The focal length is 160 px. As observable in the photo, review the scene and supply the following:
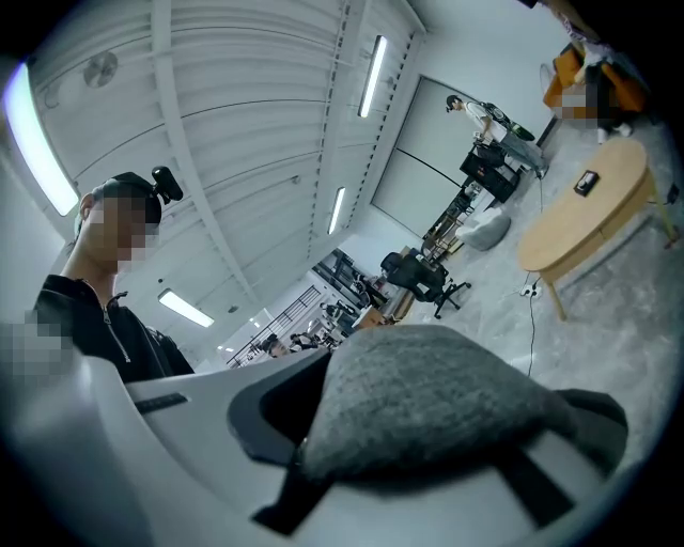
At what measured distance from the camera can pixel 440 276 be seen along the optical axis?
180.5cm

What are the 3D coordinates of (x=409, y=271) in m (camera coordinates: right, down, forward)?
(0.899, 0.005, 1.853)

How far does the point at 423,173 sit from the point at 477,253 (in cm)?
212.1

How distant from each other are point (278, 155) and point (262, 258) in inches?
67.10

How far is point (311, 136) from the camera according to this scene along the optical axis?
173.1cm

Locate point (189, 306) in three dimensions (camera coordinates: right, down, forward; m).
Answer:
(-1.751, 0.416, 1.526)

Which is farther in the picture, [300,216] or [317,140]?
[300,216]

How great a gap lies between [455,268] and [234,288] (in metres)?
3.910

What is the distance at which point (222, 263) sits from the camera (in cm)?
198.5

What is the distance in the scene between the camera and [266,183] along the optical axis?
1775 mm

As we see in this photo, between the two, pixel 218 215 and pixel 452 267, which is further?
pixel 452 267

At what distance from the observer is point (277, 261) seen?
3.175 m

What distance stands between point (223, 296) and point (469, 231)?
389.0 cm

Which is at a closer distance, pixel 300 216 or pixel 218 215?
pixel 218 215

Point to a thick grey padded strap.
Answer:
(428, 411)

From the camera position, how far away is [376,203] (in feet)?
13.897

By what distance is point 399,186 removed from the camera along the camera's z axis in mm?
3535

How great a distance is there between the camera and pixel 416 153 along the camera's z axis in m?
2.796
